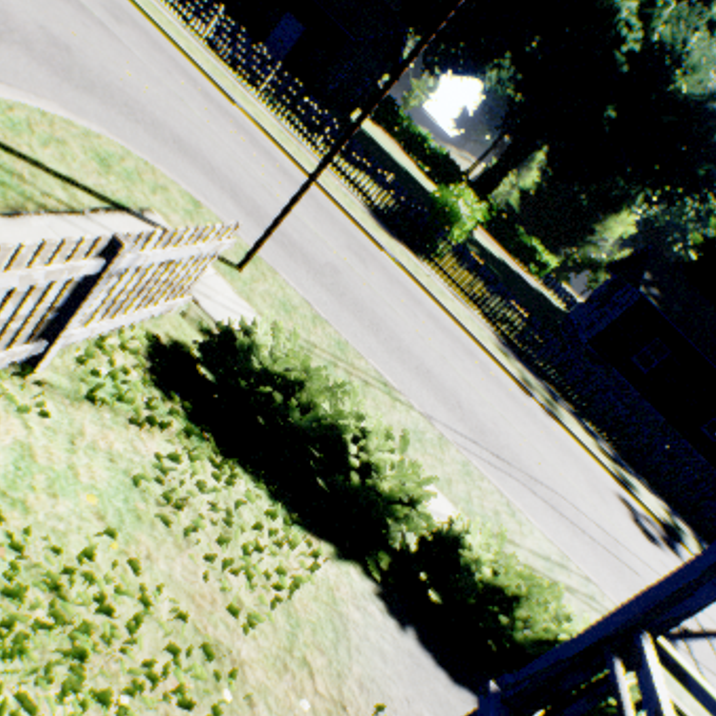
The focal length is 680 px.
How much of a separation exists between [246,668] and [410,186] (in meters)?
38.5

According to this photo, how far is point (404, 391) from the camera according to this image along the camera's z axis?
11.4 meters

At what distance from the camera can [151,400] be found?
5743 millimetres

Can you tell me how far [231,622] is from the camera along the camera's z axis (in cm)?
456

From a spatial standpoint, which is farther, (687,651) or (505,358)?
(505,358)

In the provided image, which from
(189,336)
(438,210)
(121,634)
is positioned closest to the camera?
(121,634)

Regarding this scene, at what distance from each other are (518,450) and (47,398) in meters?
10.7

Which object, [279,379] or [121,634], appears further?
[279,379]

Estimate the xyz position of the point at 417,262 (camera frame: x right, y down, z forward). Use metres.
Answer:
(1.77, -2.84, 21.43)

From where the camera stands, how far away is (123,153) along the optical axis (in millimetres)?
9670

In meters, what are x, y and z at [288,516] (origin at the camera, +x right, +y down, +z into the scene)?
(-0.63, 1.44, 5.94)

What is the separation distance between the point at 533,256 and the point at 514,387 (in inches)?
1842

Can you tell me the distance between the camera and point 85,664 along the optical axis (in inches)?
139

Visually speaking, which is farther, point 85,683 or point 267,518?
point 267,518

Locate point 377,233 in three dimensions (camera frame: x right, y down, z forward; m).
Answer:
(0.50, -3.51, 20.04)

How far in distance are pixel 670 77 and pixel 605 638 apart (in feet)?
116

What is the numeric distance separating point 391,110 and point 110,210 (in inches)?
2316

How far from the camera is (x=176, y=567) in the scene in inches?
180

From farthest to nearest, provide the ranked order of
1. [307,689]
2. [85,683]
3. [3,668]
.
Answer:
1. [307,689]
2. [85,683]
3. [3,668]

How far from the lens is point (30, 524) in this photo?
387 centimetres

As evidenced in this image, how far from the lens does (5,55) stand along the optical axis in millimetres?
9375

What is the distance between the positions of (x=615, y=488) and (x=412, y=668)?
47.0 feet

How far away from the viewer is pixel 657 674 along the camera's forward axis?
3566 millimetres
